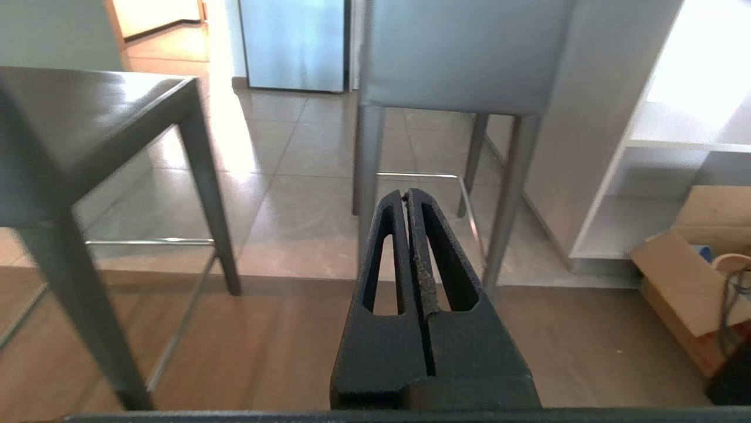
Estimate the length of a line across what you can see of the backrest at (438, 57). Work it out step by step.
True span ≈ 36.8 cm
Edge pixels: (362, 57), (559, 57)
Apparent span = 559 - 362 = 197 px
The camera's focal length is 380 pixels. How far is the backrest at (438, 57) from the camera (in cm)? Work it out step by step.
Distance = focal length · true span / apparent span = 380 · 36.8 / 197 = 71.0 cm
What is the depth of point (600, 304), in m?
1.08
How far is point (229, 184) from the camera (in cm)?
148.8
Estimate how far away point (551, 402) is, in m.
0.83
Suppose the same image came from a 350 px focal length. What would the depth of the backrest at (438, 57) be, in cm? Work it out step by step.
Distance = focal length · true span / apparent span = 350 · 36.8 / 197 = 65.4 cm
